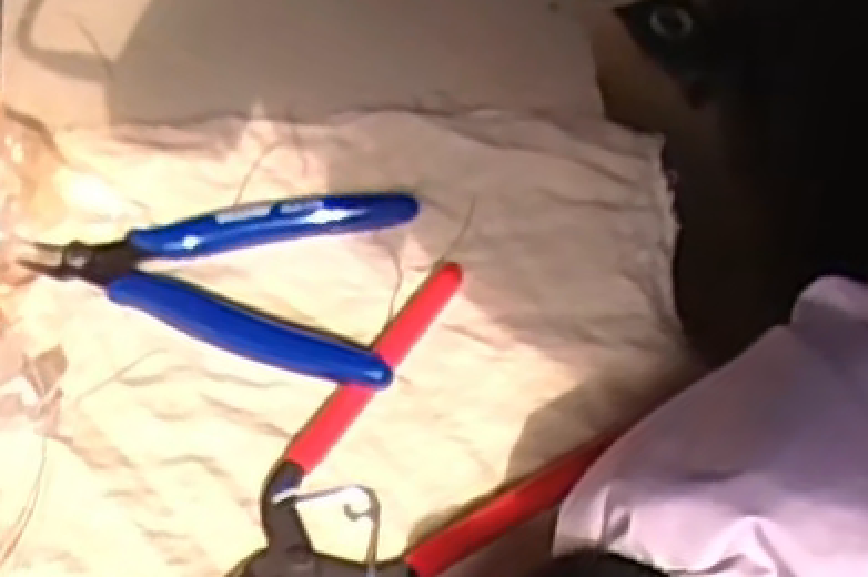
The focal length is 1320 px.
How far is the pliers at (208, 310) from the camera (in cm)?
41.1
